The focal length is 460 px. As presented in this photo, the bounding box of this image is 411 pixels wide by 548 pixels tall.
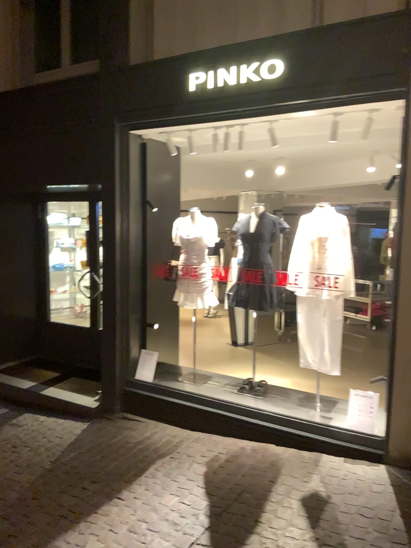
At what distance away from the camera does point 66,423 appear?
4289 millimetres

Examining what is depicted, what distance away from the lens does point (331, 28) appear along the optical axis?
328 centimetres

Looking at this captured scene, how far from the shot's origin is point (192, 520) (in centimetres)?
273

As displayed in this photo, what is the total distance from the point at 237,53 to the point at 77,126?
6.19 feet

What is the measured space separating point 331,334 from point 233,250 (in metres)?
1.13

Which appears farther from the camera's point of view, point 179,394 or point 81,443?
point 179,394

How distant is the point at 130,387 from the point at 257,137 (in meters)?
2.70

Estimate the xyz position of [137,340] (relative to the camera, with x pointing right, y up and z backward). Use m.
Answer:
(-0.71, -0.75, -4.77)

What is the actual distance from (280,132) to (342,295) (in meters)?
1.55

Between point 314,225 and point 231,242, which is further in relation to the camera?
point 231,242

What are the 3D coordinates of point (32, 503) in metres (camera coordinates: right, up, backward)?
(-1.14, -1.56, -3.03)

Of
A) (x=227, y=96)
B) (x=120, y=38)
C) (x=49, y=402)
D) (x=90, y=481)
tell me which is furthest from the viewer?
(x=49, y=402)

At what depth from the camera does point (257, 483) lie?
3.08 meters

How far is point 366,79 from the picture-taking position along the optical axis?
3168 millimetres

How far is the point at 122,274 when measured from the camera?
4.45 metres

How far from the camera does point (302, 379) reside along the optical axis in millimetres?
4605

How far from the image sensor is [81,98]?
180 inches

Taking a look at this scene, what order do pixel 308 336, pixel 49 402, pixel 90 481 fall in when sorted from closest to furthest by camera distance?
1. pixel 90 481
2. pixel 308 336
3. pixel 49 402

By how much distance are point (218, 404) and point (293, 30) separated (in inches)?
127

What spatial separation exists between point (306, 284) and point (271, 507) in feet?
5.66

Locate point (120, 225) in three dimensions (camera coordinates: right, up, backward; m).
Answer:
(-0.82, 0.42, -4.40)

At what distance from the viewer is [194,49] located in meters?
4.20

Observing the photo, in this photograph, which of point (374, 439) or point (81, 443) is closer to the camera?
point (374, 439)
